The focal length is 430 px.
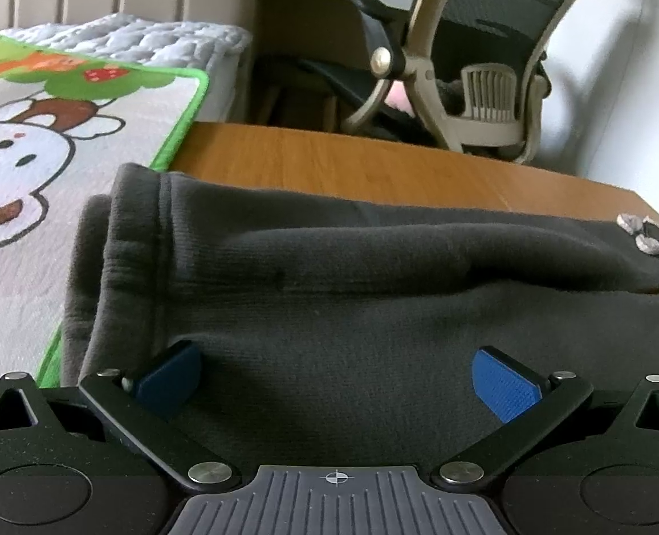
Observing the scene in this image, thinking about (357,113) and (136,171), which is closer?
(136,171)

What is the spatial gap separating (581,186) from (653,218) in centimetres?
10.6

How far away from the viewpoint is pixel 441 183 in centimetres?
33.6

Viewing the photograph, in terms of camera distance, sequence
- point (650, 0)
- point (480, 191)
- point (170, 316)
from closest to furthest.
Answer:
point (170, 316) < point (480, 191) < point (650, 0)

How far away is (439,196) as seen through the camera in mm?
315

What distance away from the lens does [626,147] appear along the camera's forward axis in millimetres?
846

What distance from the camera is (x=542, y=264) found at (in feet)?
0.71

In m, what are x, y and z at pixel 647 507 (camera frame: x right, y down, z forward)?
(0.047, 0.037, 0.043)

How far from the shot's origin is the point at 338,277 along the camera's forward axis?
0.603ft

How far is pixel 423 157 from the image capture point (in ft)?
1.23

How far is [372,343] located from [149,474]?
12.5 centimetres

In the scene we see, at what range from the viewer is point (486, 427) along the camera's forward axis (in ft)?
0.49

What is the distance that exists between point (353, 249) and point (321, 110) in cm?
135.9

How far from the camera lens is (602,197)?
396mm

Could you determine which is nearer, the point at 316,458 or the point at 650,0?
the point at 316,458

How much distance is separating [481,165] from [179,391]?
353 mm

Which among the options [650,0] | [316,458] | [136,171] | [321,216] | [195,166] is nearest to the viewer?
[316,458]

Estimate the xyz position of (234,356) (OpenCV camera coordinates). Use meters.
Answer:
(-0.036, 0.034, 0.157)

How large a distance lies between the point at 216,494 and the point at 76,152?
299 millimetres

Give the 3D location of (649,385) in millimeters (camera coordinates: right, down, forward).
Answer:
(74, 29, 76)

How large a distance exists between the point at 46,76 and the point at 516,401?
57.2cm

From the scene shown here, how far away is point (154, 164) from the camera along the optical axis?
0.27 metres

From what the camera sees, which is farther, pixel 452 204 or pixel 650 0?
pixel 650 0
